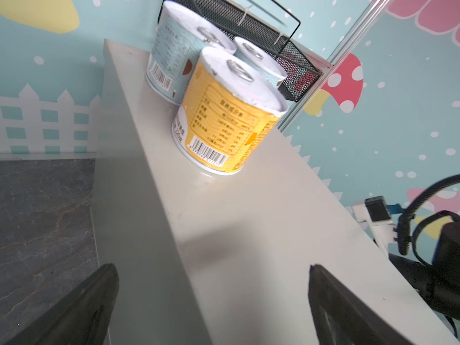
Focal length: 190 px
1. Still short of the neighbour can at (x=250, y=53) after the jaws advance 400 millimeters straight ahead? Return a boolean.
False
2. How far is the neighbour can at (x=250, y=53) laterally from where the fingertips are? Reply in plain English.
Around 48 millimeters to the right.
3. In the wrist camera's image, what's the vertical gap between the neighbour can at (x=250, y=53) and the gripper's pointing direction? Reply in plain English.
97 millimeters up.
